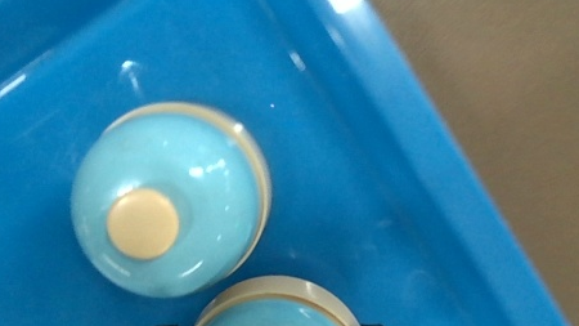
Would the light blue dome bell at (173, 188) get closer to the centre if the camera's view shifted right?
no

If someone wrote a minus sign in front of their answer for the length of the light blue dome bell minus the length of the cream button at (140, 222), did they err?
yes

